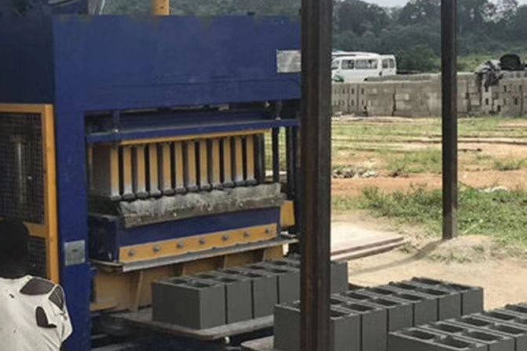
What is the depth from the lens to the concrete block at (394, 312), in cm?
533.6
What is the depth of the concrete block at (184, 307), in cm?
571.5
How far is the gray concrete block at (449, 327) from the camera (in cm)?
496.9
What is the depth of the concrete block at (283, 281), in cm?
603.5
